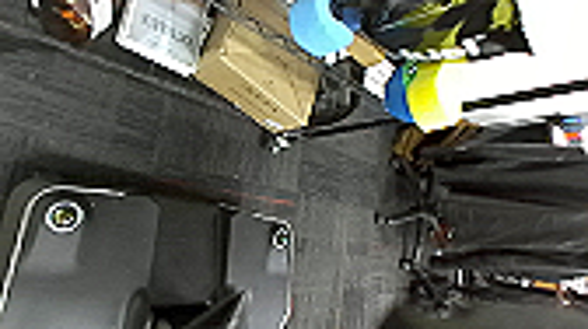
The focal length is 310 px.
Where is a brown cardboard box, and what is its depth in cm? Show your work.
Position in the image: (260, 78)
Opposite edges: (208, 46), (309, 109)
Size in pixels = √((309 − 208)² + (109 − 46)²) = 119 px
Real size ≈ 31.7 cm
Distance = focal length × real size ÷ size in pixels = 310 × 31.7 ÷ 119 = 82.6 cm
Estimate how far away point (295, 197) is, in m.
1.329
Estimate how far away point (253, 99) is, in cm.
82.6
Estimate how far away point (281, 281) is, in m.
0.874
